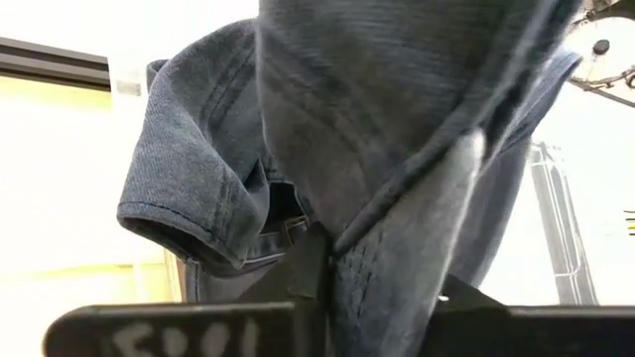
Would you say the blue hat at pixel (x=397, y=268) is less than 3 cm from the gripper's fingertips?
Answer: No.
